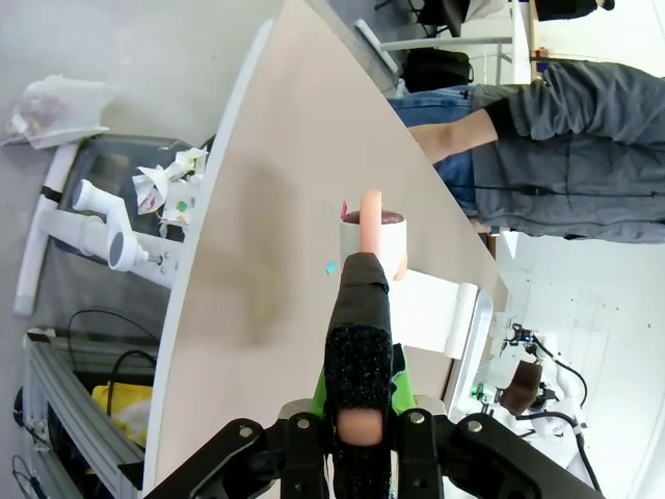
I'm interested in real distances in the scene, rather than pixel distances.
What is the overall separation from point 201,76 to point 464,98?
2.831ft

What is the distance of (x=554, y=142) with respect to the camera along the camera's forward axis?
1.895 ft

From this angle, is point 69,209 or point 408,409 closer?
point 408,409

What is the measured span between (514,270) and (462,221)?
380.5 cm

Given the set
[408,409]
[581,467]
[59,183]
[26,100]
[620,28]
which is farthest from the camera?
[620,28]

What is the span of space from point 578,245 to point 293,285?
4410 mm

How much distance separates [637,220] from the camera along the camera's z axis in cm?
58.8

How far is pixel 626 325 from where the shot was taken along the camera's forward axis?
314.7 centimetres

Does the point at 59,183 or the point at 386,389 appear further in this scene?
the point at 59,183

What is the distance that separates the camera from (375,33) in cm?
201.1

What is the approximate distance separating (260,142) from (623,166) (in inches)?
25.14

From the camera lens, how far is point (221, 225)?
237mm

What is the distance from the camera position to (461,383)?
1.02 m

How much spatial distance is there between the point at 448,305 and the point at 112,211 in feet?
1.47

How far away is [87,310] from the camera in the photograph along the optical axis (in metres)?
0.91

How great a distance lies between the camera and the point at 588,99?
0.47 metres

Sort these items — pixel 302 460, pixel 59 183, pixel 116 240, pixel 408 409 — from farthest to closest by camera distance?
1. pixel 59 183
2. pixel 116 240
3. pixel 408 409
4. pixel 302 460

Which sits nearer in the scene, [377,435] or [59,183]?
[377,435]

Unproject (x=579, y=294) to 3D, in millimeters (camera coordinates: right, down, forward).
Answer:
(2735, 443, 3547)

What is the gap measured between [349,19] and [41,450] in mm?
2261

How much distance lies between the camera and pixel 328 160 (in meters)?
0.33

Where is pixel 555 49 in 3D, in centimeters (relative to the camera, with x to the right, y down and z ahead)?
(243.0, -223.8, 316.8)

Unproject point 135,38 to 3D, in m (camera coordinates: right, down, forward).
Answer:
(-0.578, -0.632, 0.871)
